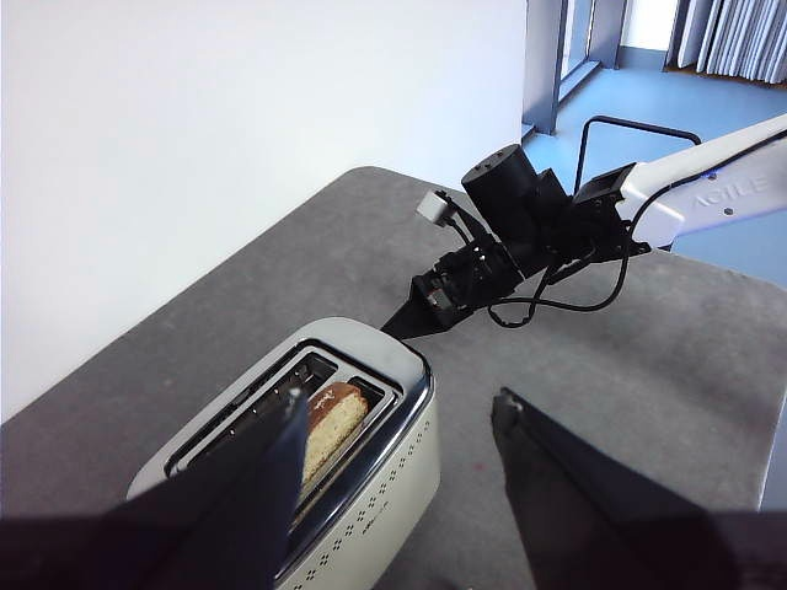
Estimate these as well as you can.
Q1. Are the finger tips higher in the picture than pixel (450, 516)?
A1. Yes.

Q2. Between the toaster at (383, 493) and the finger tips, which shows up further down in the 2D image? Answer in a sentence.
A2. The toaster at (383, 493) is further down in the 2D image.

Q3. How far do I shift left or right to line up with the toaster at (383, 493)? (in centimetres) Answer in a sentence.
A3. The lateral shift required before the jaws line up with the toaster at (383, 493) is 1.6 cm left.

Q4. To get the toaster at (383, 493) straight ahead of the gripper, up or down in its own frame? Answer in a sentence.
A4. For pointing at the toaster at (383, 493), the required vertical shift in the gripper's own frame is down.

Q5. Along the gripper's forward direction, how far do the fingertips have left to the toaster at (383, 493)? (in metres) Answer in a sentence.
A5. In the pointing direction, the distance still to close between the jaws and the toaster at (383, 493) is 0.247 m.

